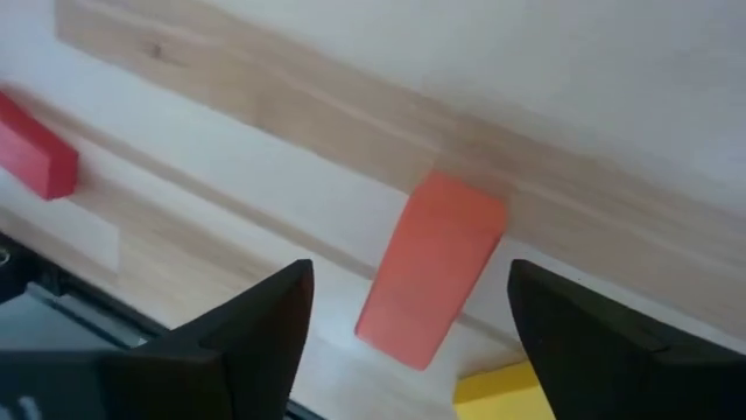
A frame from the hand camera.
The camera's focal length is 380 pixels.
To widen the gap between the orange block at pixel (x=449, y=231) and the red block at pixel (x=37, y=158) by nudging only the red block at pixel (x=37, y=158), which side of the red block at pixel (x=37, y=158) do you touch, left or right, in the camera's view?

right

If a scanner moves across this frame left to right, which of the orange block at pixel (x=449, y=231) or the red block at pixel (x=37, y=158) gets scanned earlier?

the red block

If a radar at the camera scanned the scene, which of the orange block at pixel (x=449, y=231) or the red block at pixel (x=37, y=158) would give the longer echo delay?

the red block

